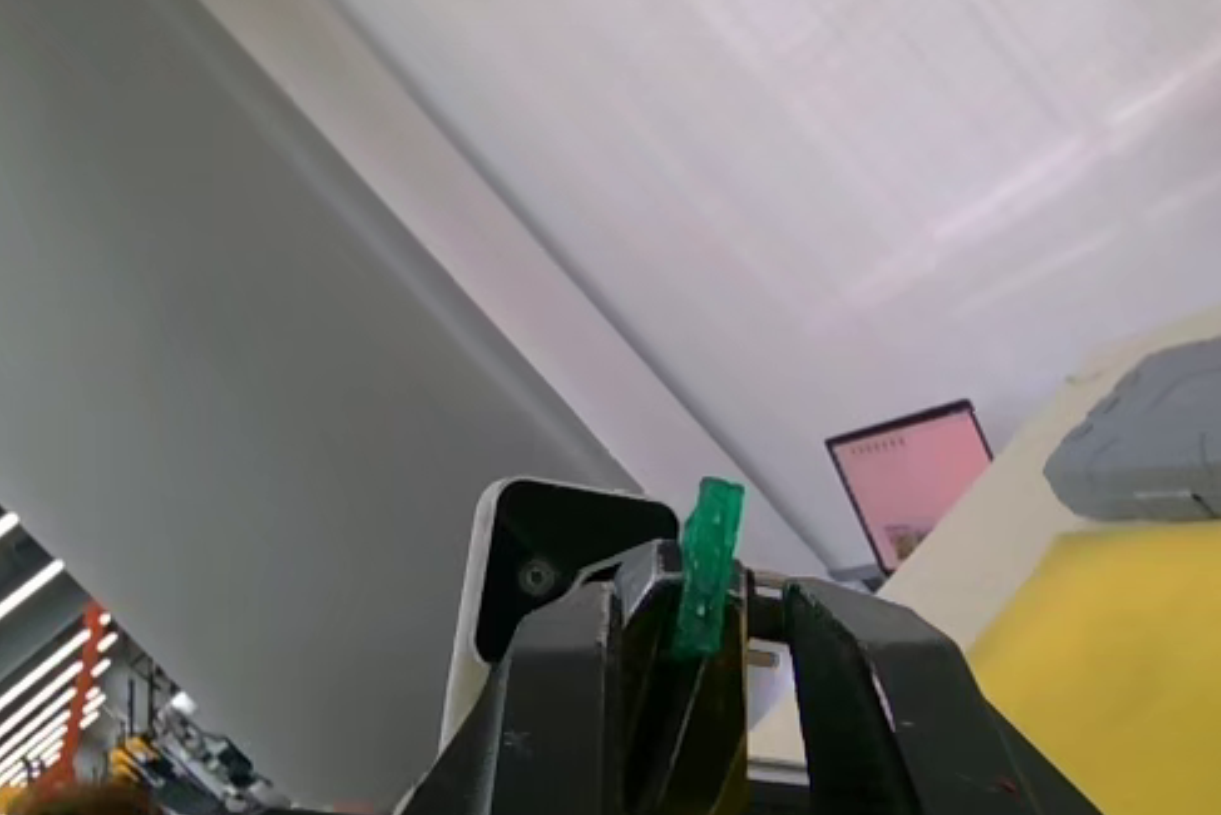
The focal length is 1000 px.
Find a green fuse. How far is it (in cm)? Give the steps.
Pixel: (718, 517)
Edges: (690, 658), (718, 480)
Span in the image = sqrt((718 - 690)^2 + (658 - 480)^2) = 180 px
Real span: about 1.8 cm
Distance = focal length * real span / span in the image = 1000 * 1.8 / 180 = 10.0 cm
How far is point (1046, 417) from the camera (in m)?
0.78
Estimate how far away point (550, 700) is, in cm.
7.3
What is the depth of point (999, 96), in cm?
83.3
